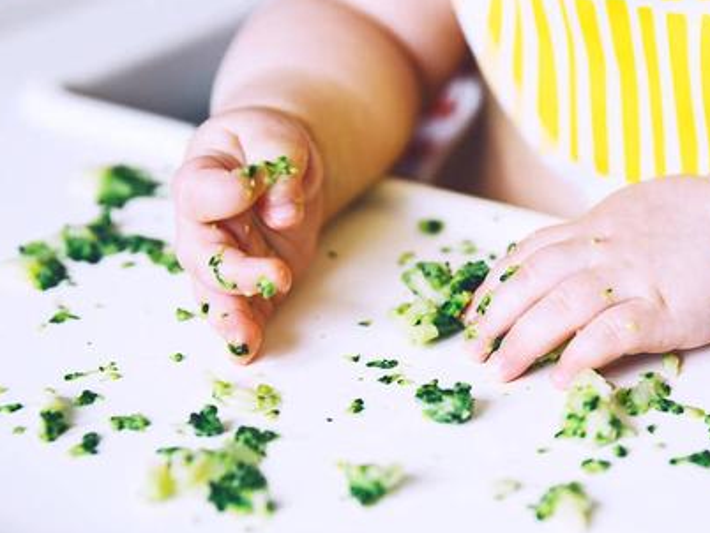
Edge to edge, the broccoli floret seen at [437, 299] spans 1.1 inches.
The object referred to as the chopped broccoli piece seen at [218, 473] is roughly 1.4 inches long.
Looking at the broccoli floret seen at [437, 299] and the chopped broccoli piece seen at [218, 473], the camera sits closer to the chopped broccoli piece.
